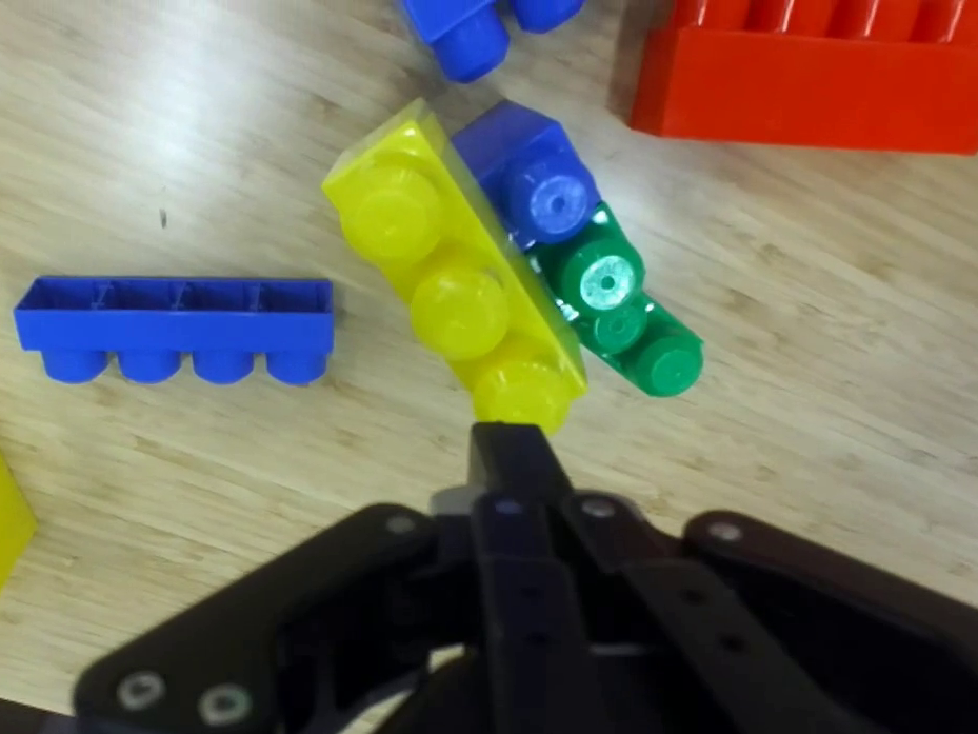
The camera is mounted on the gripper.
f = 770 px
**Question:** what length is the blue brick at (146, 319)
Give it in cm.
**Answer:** 12.9

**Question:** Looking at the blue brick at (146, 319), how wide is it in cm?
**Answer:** 4.2

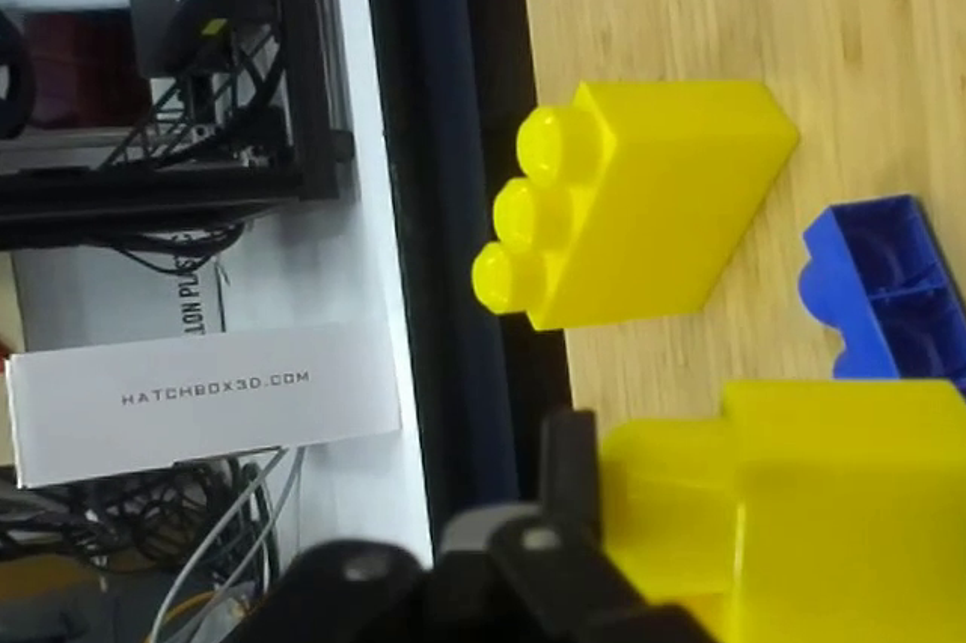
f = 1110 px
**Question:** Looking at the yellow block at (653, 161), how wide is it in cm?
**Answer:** 10.3

